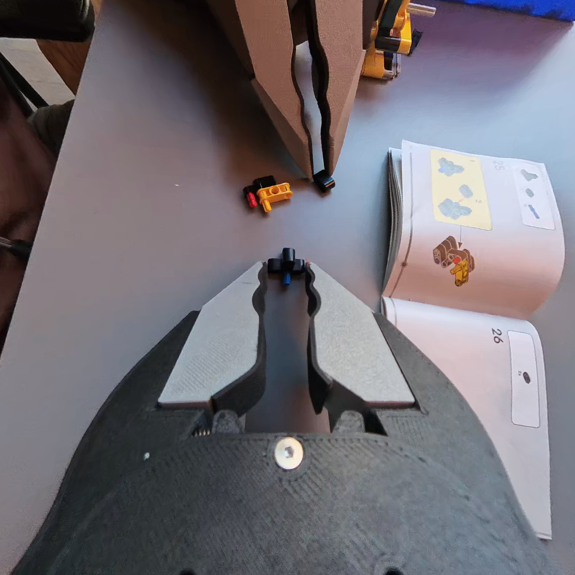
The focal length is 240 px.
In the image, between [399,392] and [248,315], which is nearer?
[399,392]

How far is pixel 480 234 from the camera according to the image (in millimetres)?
147

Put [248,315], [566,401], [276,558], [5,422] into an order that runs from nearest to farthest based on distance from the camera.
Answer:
[276,558]
[248,315]
[5,422]
[566,401]

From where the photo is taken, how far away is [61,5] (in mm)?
257

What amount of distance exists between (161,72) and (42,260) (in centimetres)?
16.2

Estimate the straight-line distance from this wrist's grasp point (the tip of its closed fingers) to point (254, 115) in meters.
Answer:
0.123

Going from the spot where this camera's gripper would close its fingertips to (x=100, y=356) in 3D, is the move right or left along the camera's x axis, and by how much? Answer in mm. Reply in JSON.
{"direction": "left", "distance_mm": 103}

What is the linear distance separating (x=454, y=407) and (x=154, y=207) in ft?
0.593

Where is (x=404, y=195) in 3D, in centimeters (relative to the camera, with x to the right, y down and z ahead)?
(7.4, -5.8, 15.3)

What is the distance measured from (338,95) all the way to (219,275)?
0.126m

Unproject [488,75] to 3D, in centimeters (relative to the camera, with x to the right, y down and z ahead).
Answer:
(18.2, -19.3, 21.9)

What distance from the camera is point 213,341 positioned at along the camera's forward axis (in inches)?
3.20

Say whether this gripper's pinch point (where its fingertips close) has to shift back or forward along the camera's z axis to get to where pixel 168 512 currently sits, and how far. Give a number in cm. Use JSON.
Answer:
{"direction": "back", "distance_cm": 11.1}

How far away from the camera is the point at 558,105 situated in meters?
0.218

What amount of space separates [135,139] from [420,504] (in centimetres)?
22.9

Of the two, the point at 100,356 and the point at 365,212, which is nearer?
the point at 100,356

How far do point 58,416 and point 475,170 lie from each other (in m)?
0.290

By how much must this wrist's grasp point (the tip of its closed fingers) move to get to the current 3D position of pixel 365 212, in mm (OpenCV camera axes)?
(56, -39, 19)

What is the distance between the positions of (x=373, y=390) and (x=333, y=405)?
0.013 m

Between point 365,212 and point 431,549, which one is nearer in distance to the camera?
point 431,549

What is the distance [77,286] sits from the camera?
14.0 centimetres

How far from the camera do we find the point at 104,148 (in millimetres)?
164

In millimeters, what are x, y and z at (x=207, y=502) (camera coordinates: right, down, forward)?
(-14, 38, 43)

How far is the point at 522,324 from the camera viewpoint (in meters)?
0.156

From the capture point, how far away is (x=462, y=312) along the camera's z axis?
0.514 feet

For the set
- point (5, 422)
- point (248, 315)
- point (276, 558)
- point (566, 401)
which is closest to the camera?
point (276, 558)

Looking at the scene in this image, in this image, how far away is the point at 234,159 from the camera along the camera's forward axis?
0.564ft
